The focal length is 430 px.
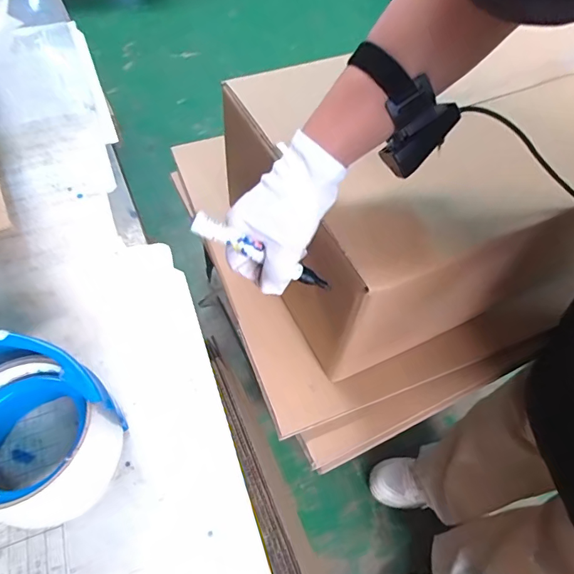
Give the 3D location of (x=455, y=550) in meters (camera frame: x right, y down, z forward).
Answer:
(0.315, 0.494, 0.814)

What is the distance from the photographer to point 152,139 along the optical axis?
162.4 centimetres

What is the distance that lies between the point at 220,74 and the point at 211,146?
1.544m

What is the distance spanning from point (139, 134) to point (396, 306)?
1507mm

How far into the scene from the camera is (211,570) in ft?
0.800

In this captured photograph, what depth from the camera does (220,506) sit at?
26.4cm

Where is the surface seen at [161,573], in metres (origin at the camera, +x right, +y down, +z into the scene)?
(-0.070, 0.160, 0.242)

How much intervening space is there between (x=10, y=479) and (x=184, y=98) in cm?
182.5

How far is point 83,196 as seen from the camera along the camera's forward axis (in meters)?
0.398

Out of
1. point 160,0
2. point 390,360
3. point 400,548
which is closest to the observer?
point 390,360

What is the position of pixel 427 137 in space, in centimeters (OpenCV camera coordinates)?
(12.2, -12.9, 37.6)

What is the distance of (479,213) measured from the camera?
0.419 metres

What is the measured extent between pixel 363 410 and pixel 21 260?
0.391m

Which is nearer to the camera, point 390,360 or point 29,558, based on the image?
point 29,558

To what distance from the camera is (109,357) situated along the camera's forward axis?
31.5cm

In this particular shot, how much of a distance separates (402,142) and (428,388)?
12.39 inches

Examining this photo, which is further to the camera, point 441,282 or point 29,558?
point 441,282

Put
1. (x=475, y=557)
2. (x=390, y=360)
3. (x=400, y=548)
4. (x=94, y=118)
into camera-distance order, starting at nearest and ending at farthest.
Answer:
1. (x=94, y=118)
2. (x=390, y=360)
3. (x=475, y=557)
4. (x=400, y=548)

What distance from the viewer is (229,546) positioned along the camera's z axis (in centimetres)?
25.0

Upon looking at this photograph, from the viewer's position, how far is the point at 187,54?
2065mm

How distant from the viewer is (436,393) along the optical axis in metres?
0.543

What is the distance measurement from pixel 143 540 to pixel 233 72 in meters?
2.330

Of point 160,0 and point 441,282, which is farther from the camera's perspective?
point 160,0
